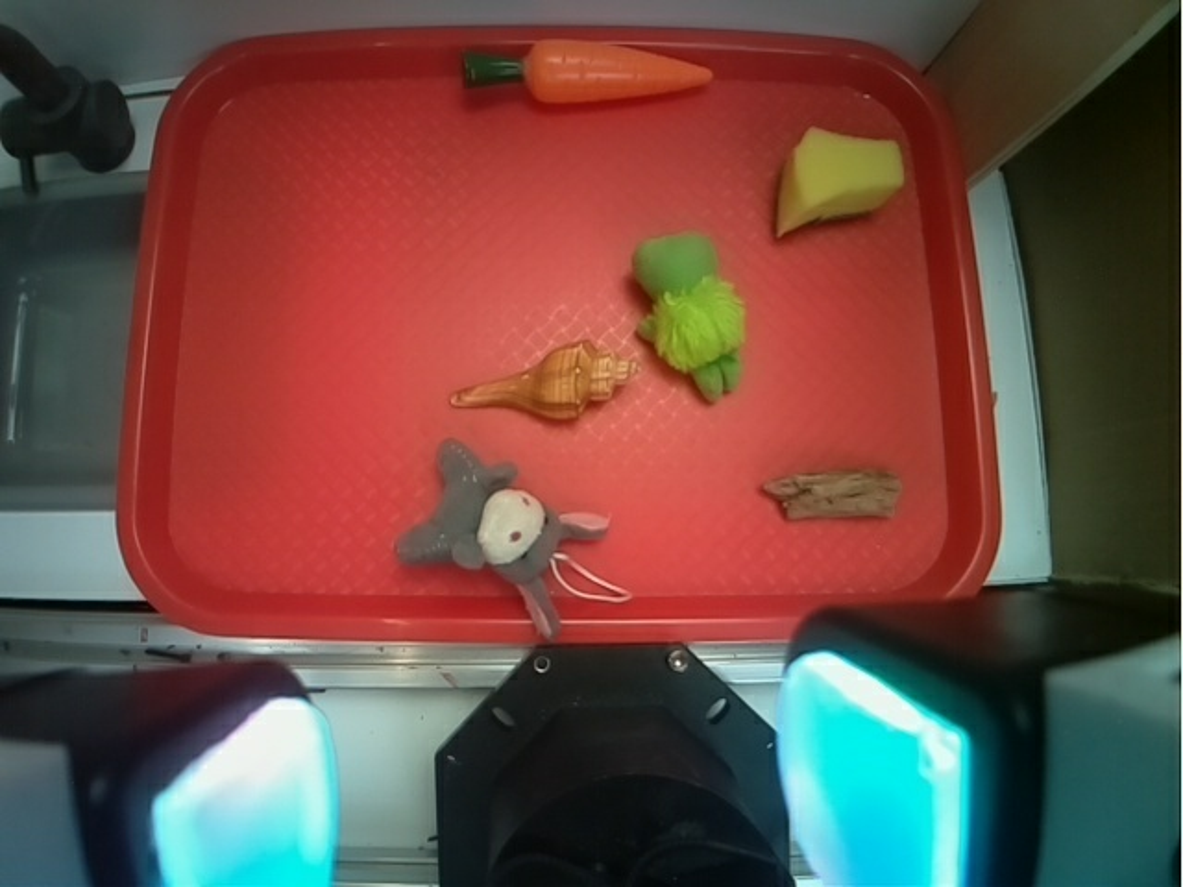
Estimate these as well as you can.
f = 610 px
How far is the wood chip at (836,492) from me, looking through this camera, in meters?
0.280

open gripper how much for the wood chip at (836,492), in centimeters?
2.2

